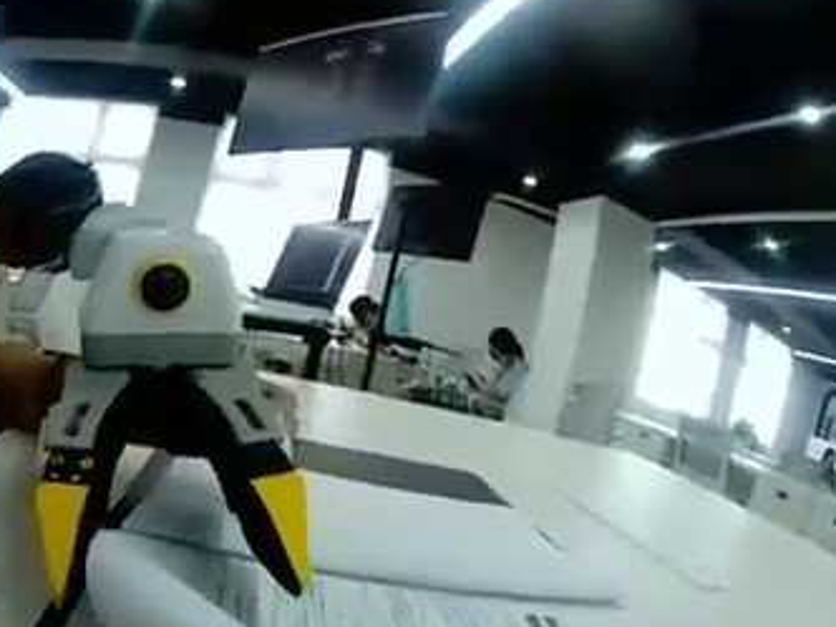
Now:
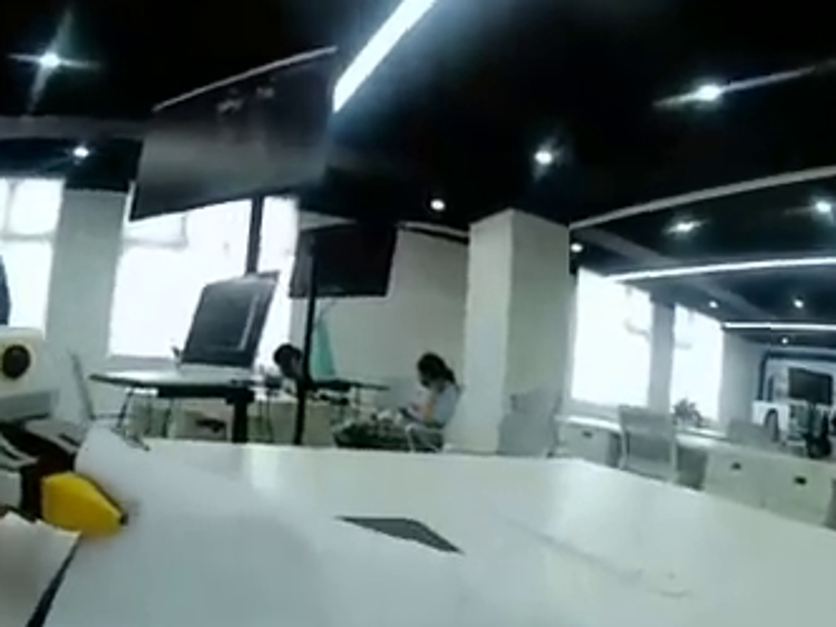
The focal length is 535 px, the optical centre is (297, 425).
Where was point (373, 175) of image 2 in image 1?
[471, 142]
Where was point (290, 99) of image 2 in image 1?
[399, 57]
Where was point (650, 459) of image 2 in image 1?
[702, 470]
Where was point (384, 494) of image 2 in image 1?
[445, 447]
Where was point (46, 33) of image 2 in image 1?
out of view
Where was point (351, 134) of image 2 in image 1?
[454, 99]
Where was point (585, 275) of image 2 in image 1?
[666, 275]
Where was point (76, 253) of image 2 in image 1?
[163, 180]
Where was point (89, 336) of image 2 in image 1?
hidden
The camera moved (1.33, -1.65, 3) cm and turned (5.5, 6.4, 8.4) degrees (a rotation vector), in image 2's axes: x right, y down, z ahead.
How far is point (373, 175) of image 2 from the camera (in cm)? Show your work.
Match in image 1: (471, 142)
Lens distortion: too large to triangulate
Depth ≈ 424.4 cm
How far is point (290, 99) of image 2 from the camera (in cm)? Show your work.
Match in image 1: (399, 57)
Lens distortion: too large to triangulate
Depth ≈ 98.3 cm
